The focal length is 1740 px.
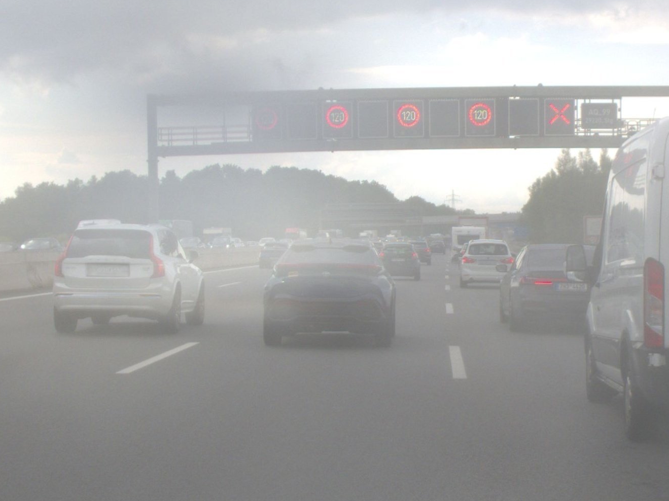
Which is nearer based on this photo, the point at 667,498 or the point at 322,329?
the point at 667,498

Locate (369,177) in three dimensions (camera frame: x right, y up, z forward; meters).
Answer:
(0.46, 0.96, 22.84)

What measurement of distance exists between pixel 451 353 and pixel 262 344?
2717 millimetres

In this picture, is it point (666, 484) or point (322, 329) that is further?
point (322, 329)

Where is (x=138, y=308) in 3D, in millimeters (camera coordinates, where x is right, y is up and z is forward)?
(-2875, -842, 25542)

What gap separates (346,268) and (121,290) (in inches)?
166

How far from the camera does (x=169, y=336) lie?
2562 centimetres

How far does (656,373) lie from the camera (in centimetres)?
1158

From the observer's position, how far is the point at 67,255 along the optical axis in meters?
25.6

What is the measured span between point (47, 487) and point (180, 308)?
52.0 ft

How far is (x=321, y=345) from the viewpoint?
2284cm

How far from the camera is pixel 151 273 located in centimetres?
2557

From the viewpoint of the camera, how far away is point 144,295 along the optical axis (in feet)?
83.7

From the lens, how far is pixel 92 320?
25644 mm

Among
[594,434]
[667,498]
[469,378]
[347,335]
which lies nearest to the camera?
[667,498]

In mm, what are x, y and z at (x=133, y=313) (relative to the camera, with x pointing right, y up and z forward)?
(-2934, -918, 25441)

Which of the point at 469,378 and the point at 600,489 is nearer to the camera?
the point at 600,489

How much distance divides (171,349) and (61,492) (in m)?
14.4

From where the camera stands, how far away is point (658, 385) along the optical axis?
37.5ft

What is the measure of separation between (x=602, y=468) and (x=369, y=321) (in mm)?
11375

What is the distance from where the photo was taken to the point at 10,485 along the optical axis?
10.8 m

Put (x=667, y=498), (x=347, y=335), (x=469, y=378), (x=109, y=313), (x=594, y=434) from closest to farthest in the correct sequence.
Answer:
(x=667, y=498) < (x=594, y=434) < (x=469, y=378) < (x=347, y=335) < (x=109, y=313)

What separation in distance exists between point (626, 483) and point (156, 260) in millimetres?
15147
